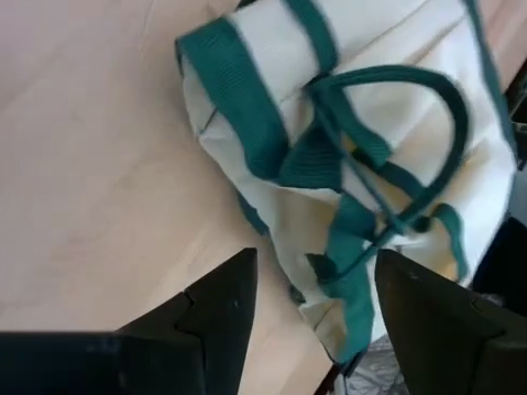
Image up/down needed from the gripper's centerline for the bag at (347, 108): up
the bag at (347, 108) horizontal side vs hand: right
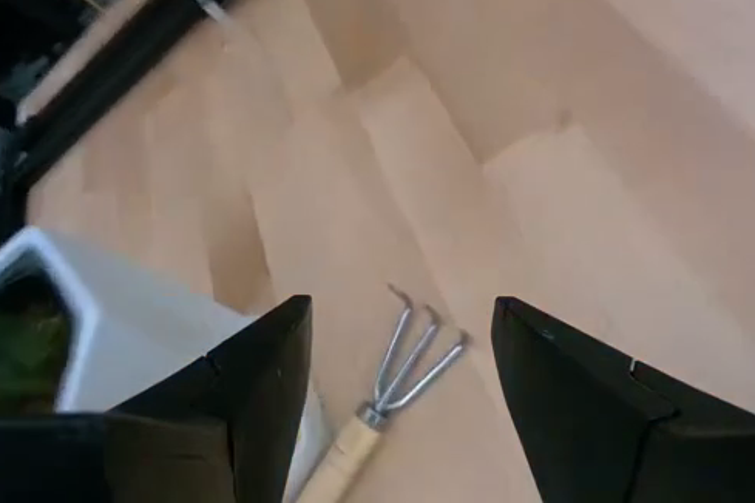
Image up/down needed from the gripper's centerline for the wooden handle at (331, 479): down
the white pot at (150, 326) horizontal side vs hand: left
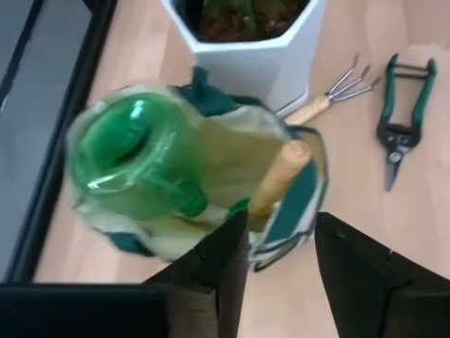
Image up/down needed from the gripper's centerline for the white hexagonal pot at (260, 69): up
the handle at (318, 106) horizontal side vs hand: right
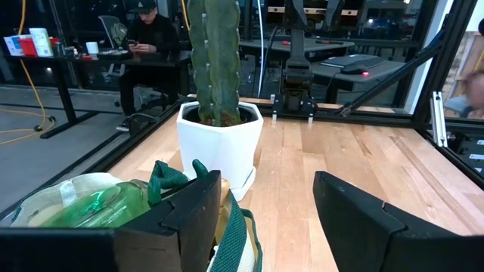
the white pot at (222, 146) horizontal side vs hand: left
